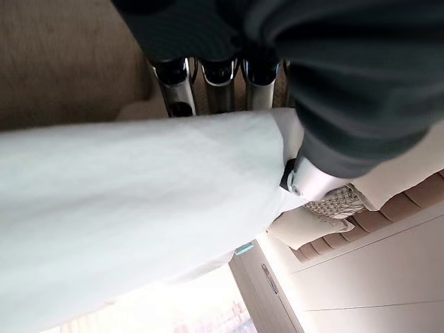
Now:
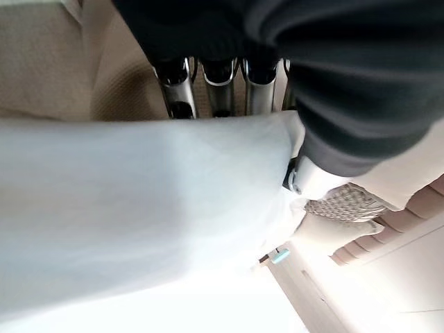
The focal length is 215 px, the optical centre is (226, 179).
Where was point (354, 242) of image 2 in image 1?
[321, 238]
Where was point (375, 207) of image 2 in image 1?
[357, 204]
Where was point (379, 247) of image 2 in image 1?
[344, 245]
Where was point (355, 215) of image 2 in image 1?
[337, 210]
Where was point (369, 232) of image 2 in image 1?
[339, 230]
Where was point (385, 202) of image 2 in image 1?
[366, 201]
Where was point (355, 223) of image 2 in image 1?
[332, 219]
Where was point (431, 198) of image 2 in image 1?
[402, 203]
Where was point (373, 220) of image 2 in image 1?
[347, 219]
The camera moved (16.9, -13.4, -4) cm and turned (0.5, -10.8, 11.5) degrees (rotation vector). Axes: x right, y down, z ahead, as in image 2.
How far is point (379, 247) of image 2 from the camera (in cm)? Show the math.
In image 1: (344, 245)
Lens distortion: small
Corrected for the turn = (344, 245) rotated by (-0.5, 10.8, -11.5) degrees = (417, 224)
Shift in x = 417 − 379 = 38 px
Pixels from centre = 417 − 226 = 191 px
Depth = (focal length × move right − pixels from centre × move ahead) / shift = (215 × 16.9 − 191 × (-4)) / 38 = (3633.5 − (-764)) / 38 = 4397.5 / 38 = 115.7 cm
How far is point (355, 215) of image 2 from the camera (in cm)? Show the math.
In image 1: (337, 210)
Lens distortion: small
Corrected for the turn = (337, 210) rotated by (-0.5, 10.8, -11.5) degrees = (399, 186)
Shift in x = 399 − 355 = 44 px
Pixels from centre = 399 − 226 = 173 px
Depth = (focal length × move right − pixels from centre × move ahead) / shift = (215 × 16.9 − 173 × (-4)) / 44 = (3633.5 − (-692)) / 44 = 4325.5 / 44 = 98.3 cm
